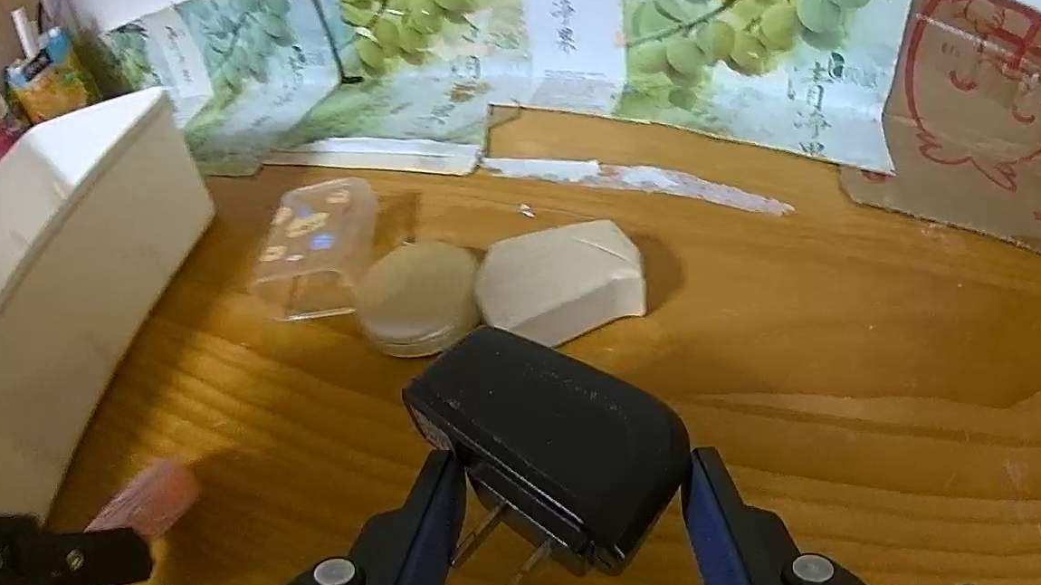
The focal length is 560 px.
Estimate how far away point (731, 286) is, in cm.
21.9
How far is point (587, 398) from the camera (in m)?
0.111
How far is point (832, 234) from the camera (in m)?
0.232
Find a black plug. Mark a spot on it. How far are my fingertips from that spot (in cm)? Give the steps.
Where the fingertips would meet: pixel (580, 473), depth ≈ 12.9 cm
Black plug: pixel (574, 456), depth ≈ 10.2 cm
Ahead = object depth − fingertip depth = 10.2 − 12.9 = -2.7 cm
Right of the fingertips ≈ -0.1 cm
Down from the fingertips ≈ -1.1 cm
Straight-line distance = √(ahead² + right² + down²) = √((-2.7)² + (-0.1)² + (-1.1)²) = 2.9 cm
